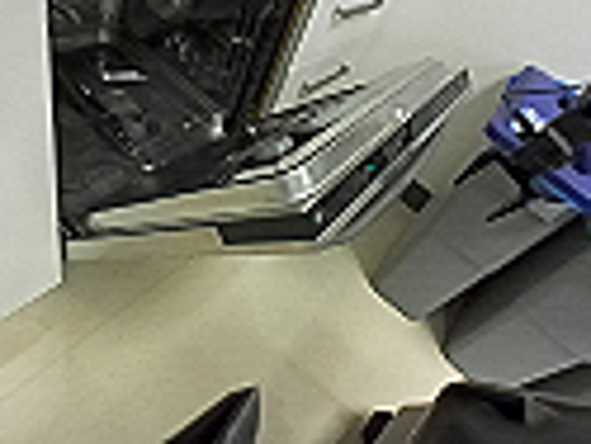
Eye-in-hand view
Depth-wise, which is further back, the surface at <494, 139> or the dishwasher door @ <309, 158>?
Answer:
The surface at <494, 139>.
Which one's further back, the surface at <470, 49> or the surface at <271, 214>?
Answer:
The surface at <470, 49>.
Looking at this photo, what's the depth of the surface at <304, 304>? Give it in millimeters.
Answer:
1245 mm.
What is the distance between the dishwasher door @ <309, 158> and the surface at <115, 285>, measured point to point? Give it in millimeters.
Answer:
798 mm.
what's the real distance the surface at <470, 49> to the surface at <408, 323>
Give it in millimeters.
Answer:
868 mm.
Can you see whether the surface at <115, 285> or the surface at <408, 323> is farther from the camera?
Answer:
The surface at <408, 323>.
Estimate the camera's range to the surface at <375, 49>. Give it in millimeters.
Answer:
1452 mm.
